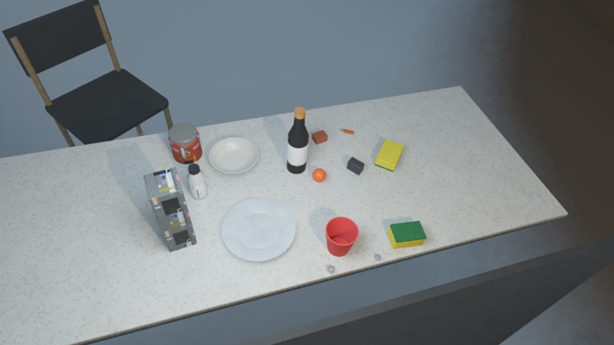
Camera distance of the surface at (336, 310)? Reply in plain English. I'd say 187cm.
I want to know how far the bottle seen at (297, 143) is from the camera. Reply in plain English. 114cm, roughly.
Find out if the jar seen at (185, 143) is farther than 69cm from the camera yes
